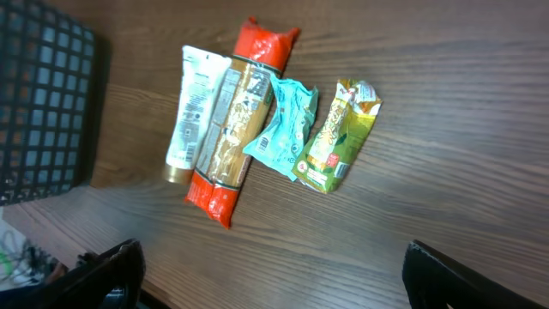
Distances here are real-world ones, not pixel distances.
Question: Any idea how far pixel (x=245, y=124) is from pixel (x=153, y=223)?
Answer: 275 mm

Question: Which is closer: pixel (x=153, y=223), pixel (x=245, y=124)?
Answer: Pixel (x=245, y=124)

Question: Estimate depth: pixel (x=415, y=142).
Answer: 327 mm

